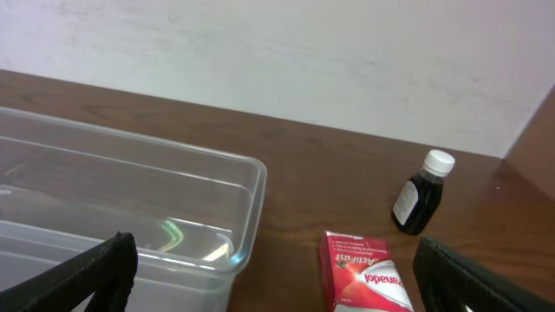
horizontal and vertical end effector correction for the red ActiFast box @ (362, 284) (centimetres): right by 7.7 / down by 13.6
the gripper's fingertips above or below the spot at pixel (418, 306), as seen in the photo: above
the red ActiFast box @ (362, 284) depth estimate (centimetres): 24.7
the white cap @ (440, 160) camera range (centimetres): 32.7
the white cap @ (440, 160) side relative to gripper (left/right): right
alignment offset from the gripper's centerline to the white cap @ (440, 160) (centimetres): right by 19.1 / down by 7.1
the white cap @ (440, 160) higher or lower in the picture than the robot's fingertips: higher
